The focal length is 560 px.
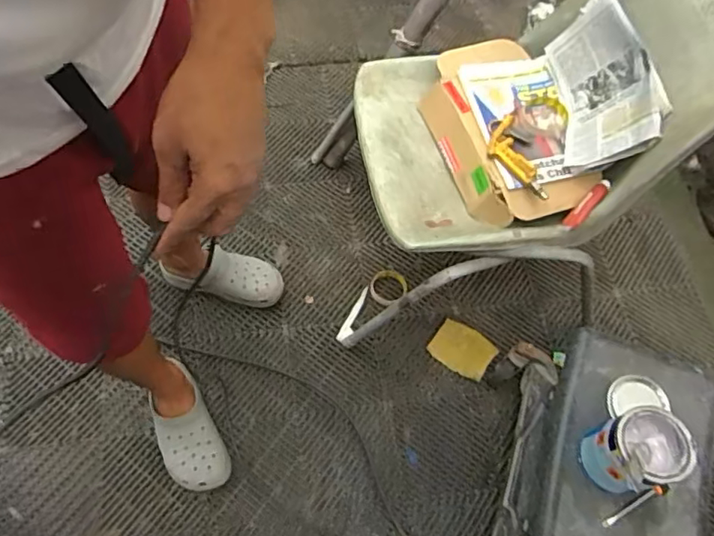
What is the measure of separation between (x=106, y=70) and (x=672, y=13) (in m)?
0.89

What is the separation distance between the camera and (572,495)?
83.7cm

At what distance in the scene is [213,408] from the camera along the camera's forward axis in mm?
1136

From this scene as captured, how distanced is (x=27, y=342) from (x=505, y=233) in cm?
101.9

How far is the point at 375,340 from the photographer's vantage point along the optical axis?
1.26 meters

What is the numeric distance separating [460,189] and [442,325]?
33.8 centimetres

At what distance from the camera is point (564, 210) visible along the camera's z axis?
105.7 cm

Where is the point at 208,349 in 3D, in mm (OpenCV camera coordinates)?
(-337, 185, 1212)

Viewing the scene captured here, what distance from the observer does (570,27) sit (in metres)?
1.08

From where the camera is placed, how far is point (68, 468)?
104.6 centimetres

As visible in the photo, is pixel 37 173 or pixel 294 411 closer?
pixel 37 173

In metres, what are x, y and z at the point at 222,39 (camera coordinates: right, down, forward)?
(-0.090, -0.149, 0.374)

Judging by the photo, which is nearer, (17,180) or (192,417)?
(17,180)

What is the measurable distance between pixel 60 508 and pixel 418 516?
70.8 centimetres

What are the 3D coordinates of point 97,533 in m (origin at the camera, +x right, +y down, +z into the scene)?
(-0.504, 0.514, 1.000)

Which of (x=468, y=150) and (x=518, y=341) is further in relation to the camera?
(x=518, y=341)

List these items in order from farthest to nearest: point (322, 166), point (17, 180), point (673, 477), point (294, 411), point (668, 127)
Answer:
point (322, 166)
point (294, 411)
point (668, 127)
point (673, 477)
point (17, 180)

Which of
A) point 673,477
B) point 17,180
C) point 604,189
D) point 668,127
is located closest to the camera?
point 17,180

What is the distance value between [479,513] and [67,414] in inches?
34.22

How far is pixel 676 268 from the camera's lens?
147.2 centimetres

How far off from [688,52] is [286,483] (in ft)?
3.34

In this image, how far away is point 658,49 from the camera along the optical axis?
3.162 ft

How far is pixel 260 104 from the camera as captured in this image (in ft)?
1.38
